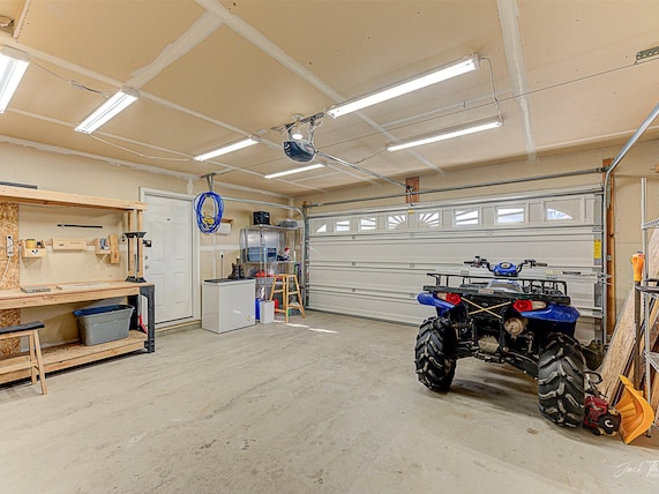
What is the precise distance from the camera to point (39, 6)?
1634 mm

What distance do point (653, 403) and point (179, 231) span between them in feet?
19.9

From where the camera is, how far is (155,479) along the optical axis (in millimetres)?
1781

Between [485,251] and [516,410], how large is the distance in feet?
9.40

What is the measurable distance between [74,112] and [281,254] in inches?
186

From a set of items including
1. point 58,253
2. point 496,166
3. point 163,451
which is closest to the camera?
point 163,451

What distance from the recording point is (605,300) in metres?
4.09

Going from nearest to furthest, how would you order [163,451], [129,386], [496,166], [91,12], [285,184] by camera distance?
[91,12] < [163,451] < [129,386] < [496,166] < [285,184]

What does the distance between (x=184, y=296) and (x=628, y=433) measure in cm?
562

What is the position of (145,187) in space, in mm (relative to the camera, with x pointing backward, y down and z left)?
(-4762, -941, 2914)

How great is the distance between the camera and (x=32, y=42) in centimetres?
190

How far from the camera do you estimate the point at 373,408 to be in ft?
8.66

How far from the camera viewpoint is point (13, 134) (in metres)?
3.41

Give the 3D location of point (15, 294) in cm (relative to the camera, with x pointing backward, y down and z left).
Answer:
(-302, 49, 318)

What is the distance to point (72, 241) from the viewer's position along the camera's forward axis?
3.96 meters

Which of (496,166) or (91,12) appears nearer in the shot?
(91,12)

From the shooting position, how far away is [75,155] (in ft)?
13.2

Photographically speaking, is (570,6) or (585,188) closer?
(570,6)

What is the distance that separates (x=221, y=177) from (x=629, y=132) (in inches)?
227

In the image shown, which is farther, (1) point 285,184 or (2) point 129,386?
(1) point 285,184

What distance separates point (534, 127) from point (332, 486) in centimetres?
388

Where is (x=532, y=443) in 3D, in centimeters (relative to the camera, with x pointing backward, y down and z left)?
(-215, 138, -142)

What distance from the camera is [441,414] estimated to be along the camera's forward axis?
2.53m
